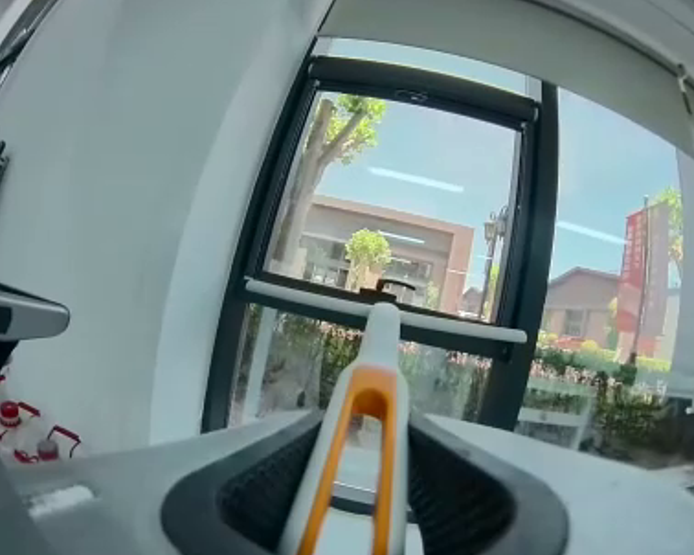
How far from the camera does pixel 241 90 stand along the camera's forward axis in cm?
63.2

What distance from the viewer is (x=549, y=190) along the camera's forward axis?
0.745 meters

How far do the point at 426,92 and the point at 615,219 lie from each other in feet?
2.698

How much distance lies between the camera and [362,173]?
0.909m

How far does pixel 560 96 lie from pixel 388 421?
4.203ft

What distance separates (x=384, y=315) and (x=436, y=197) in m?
0.836

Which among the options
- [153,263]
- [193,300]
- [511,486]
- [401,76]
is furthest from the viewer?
[401,76]

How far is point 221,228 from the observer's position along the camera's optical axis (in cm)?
74.5

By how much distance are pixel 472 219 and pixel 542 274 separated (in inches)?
11.17

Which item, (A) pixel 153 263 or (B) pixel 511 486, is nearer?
(B) pixel 511 486

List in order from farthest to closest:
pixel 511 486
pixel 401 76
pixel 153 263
pixel 401 76 > pixel 153 263 > pixel 511 486

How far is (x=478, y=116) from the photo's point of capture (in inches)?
33.07

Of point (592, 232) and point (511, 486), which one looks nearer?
point (511, 486)

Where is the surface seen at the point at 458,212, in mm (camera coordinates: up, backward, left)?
(216, -863, -364)

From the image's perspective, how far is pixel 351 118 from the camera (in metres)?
0.927

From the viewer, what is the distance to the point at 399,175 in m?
0.894

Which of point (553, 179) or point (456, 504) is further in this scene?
point (553, 179)

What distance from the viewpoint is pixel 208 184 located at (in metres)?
0.637

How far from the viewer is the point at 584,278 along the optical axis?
2.459 feet

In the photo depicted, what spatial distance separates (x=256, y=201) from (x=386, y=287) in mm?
494

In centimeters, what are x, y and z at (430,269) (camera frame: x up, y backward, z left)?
(2.6, -86.0, -26.5)

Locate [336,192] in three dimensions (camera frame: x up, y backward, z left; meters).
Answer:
(0.286, -0.914, 0.036)

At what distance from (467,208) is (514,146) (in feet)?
1.057
